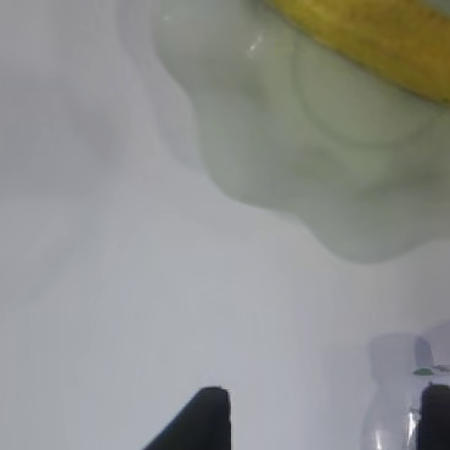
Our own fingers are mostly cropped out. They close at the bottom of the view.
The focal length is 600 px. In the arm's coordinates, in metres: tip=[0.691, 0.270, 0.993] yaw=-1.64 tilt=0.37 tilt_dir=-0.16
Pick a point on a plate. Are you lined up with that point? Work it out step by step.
Plate: at (373, 183)
Spot straight below the gripper: (305, 328)
Error right in the picture ≈ 0.037 m
Error up in the picture ≈ 0.083 m
Picture right, in the arm's axes = (cos(yaw), sin(yaw)) = (cos(-1.64), sin(-1.64)) = (-0.069, -0.998)
Picture up, in the arm's axes = (-sin(yaw), cos(yaw)) = (0.998, -0.069)
Move = error right · picture right + error up · picture up = 0.037 · (-0.069, -0.998) + 0.083 · (0.998, -0.069) = (0.080, -0.043) m
New position = tip + move = (0.691, 0.270) + (0.080, -0.043) = (0.771, 0.227) m
Distance to move = √(0.080² + (-0.043)²) = 0.091 m
Lined up (within 0.02 m)? 0.091 ≥ 0.02, so no
